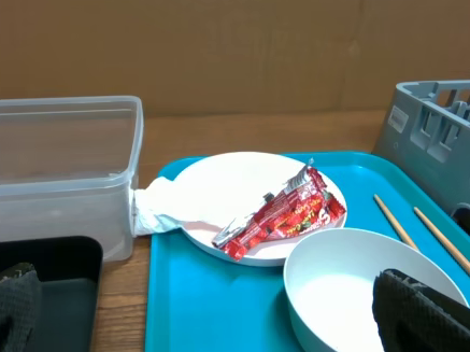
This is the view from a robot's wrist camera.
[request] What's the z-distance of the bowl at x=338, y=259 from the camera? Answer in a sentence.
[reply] Its depth is about 11 in.
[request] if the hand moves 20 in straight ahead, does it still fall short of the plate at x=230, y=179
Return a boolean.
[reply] False
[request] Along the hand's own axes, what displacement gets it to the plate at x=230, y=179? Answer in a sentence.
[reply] Move 1 in to the right, 5 in down and 12 in forward.
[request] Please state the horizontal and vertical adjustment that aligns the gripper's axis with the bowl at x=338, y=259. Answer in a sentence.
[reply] In the gripper's own frame, pointing the fingers straight at the bowl at x=338, y=259 calls for a shift of 4 in to the right and 5 in down.
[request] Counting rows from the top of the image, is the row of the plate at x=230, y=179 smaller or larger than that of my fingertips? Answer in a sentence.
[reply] The row number is smaller for the plate at x=230, y=179.
